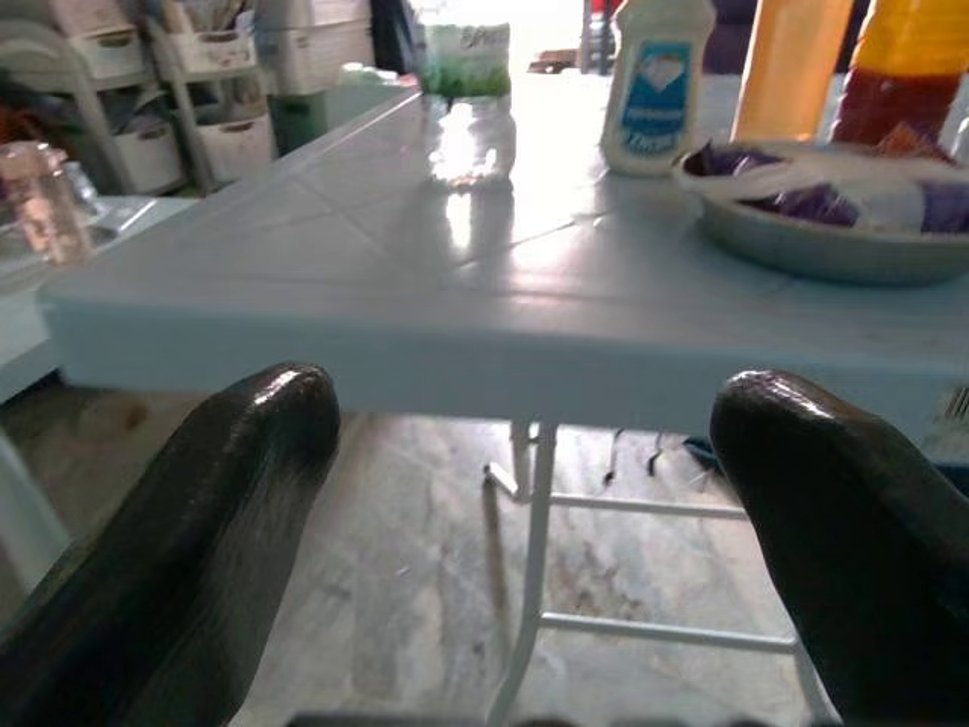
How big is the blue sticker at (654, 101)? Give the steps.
Real span ≈ 6.8 cm
Edges: (652, 155), (658, 42)
Apparent span = sqrt((658 - 652)^2 + (155 - 42)^2) = 113 px
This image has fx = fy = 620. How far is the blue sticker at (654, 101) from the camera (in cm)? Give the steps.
Distance = focal length * real span / apparent span = 620 * 6.8 / 113 = 37.3 cm
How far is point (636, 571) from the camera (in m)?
1.046
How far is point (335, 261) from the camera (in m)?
0.301
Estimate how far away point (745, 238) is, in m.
0.288
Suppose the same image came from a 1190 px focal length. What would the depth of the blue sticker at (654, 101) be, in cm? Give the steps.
Distance = focal length * real span / apparent span = 1190 * 6.8 / 113 = 71.6 cm
